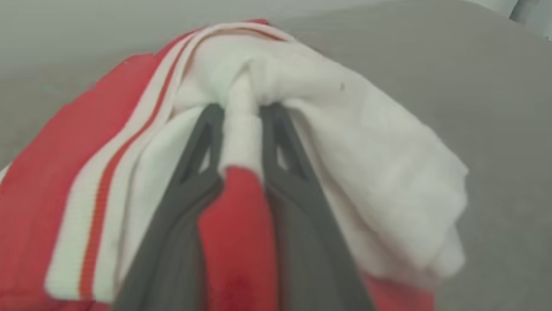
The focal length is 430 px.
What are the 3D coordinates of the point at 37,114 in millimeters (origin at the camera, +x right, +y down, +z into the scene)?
(-165, -28, 292)

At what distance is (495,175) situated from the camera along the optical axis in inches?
11.97

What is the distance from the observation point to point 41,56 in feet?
1.659

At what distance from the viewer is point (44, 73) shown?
0.333 m

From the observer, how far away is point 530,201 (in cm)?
29.2

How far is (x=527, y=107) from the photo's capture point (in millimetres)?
373

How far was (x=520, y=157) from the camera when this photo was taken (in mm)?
321

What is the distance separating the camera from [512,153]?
324 millimetres

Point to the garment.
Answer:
(71, 194)

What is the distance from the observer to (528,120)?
359 millimetres

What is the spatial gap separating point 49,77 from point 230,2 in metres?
0.329

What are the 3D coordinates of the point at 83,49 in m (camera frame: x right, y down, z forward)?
(-0.245, -0.133, 0.527)
